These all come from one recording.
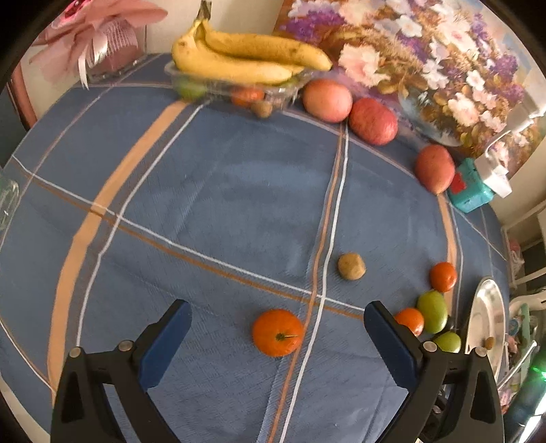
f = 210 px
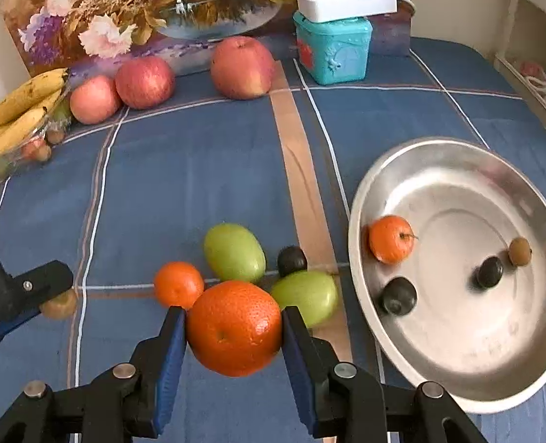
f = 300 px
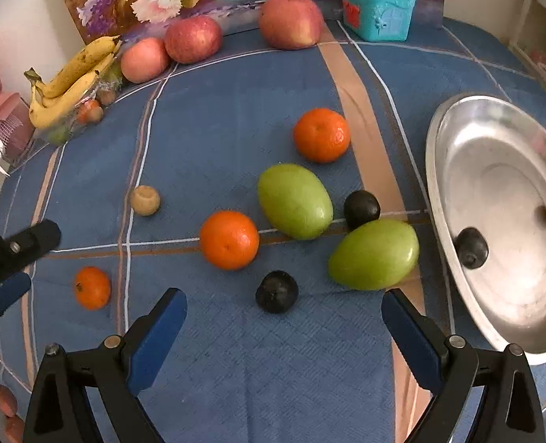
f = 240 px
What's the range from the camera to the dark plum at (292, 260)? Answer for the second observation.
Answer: 0.212 metres
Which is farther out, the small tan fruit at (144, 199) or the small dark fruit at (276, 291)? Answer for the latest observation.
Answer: The small tan fruit
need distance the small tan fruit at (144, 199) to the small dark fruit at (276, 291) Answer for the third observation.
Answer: 0.126 metres
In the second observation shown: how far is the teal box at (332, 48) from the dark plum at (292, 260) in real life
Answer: 0.252 metres
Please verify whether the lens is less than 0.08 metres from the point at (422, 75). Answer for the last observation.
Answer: No
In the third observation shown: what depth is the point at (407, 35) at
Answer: 0.227 metres
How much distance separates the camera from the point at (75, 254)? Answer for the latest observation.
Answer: 0.192 metres
